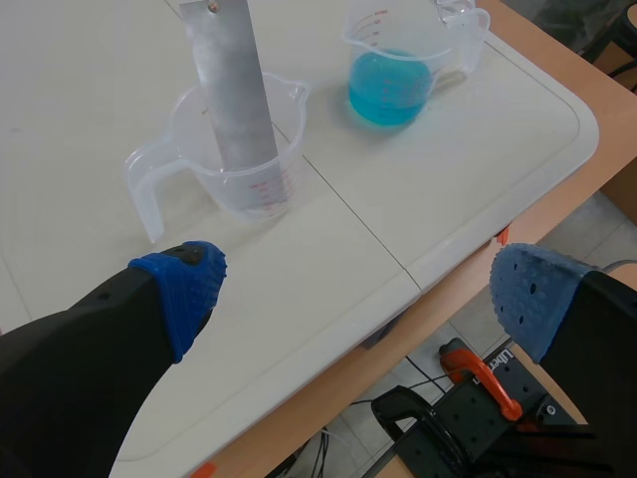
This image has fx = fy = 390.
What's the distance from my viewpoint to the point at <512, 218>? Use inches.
13.3
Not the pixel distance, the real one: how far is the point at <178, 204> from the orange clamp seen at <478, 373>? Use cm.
38.6
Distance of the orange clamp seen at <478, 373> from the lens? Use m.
0.466
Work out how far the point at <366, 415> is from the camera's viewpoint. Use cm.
108.1
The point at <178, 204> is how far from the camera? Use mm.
338
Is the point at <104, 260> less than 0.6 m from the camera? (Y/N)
Y.
